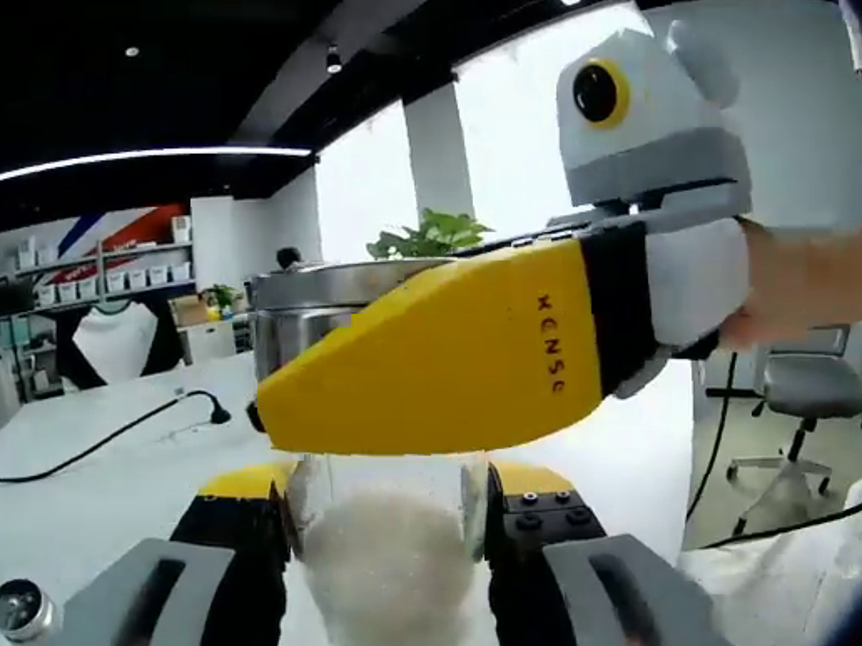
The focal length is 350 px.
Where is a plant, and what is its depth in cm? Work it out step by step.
Pixel: (441, 234)
Endpoints: (379, 234), (489, 230)
Span in pixels = √((489 - 379)² + (234 - 230)²) = 110 px
Actual span ≈ 30.9 cm
Distance from the camera = focal length · actual span / span in pixels = 350 · 30.9 / 110 = 98.3 cm
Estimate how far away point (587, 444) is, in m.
0.298
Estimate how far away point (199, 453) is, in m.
0.387
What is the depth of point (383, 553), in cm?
7.0
